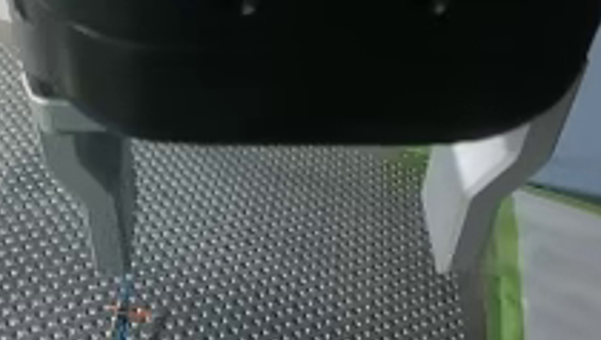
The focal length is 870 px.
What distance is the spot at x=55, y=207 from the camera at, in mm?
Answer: That's 865 mm.
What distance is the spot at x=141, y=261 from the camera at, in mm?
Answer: That's 838 mm.
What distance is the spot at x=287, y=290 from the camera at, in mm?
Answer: That's 872 mm.
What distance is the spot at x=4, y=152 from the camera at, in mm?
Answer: That's 913 mm.
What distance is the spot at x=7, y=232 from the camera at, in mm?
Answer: That's 811 mm.
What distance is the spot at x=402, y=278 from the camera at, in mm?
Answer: That's 946 mm.
